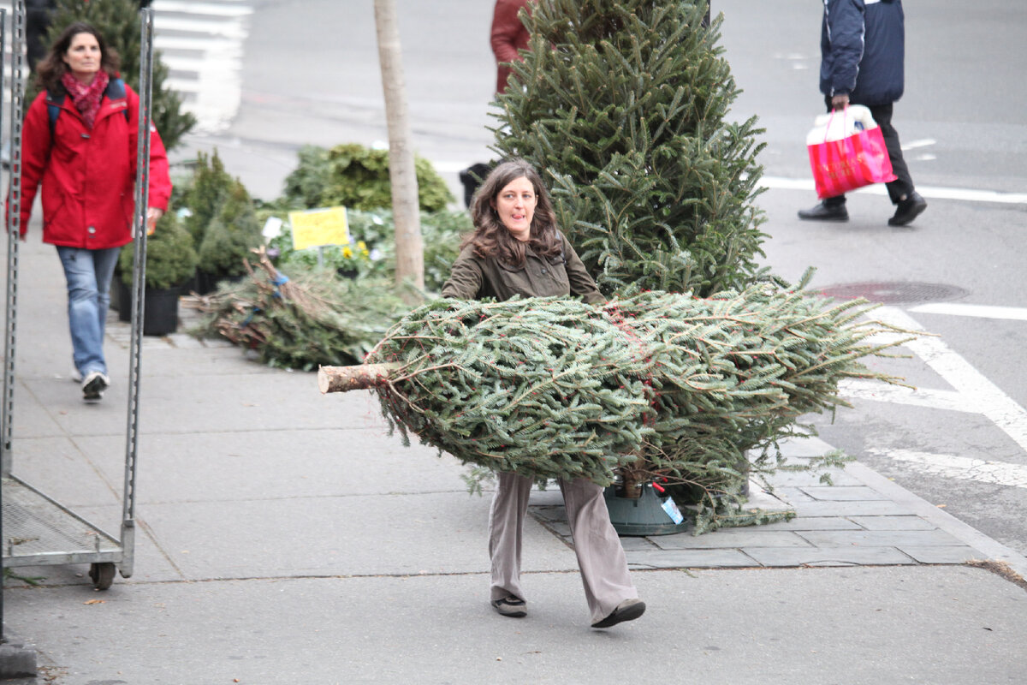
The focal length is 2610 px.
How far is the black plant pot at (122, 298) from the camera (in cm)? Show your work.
Opposite edges: (121, 279), (119, 320)
Actual span ≈ 28.3 cm
Apparent span = √((121 - 119)² + (320 - 279)²) = 41 px
Distance from the camera = focal length × actual span / apparent span = 2610 × 28.3 / 41 = 1801.5 cm
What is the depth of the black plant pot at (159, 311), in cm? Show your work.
Opposite edges: (160, 288), (160, 335)
Actual span ≈ 31.5 cm
Apparent span = 335 - 288 = 47 px
Distance from the camera = focal length × actual span / apparent span = 2610 × 31.5 / 47 = 1749.3 cm
